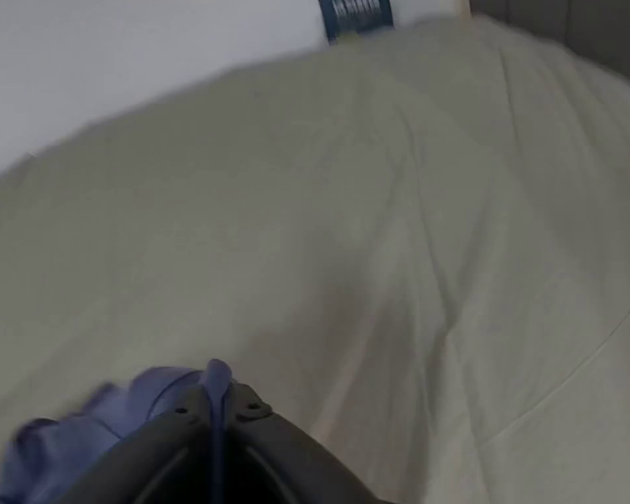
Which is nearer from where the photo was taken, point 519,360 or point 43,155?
point 519,360

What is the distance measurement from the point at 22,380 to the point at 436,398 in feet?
1.35

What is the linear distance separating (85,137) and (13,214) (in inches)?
9.49

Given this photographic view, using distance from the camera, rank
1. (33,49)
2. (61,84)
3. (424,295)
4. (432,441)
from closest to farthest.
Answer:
1. (432,441)
2. (424,295)
3. (33,49)
4. (61,84)

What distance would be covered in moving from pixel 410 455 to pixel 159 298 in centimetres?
27.8

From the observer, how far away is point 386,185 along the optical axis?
41.1 centimetres

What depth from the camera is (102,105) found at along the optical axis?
0.74 meters

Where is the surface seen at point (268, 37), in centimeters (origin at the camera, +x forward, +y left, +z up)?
(75.7, 8.4, 48.7)

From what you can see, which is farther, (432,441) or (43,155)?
(43,155)

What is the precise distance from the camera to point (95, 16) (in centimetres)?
58.7

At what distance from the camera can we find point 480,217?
36.3 centimetres

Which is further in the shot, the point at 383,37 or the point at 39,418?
the point at 383,37

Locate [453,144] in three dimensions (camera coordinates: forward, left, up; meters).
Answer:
(0.433, -0.174, 0.125)

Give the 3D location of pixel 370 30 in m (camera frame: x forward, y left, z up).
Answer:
(0.806, -0.160, 0.523)

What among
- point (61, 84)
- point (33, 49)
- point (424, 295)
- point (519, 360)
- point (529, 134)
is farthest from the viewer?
point (61, 84)

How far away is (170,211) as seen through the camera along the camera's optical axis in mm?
447

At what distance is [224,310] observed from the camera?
34.4 cm

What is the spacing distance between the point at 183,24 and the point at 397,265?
692mm

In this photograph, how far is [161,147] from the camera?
1.832 ft

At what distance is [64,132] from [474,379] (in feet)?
3.16

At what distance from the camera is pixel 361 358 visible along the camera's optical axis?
0.30m

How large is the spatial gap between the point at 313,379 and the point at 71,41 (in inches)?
32.37

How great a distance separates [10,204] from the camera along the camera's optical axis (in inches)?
21.45
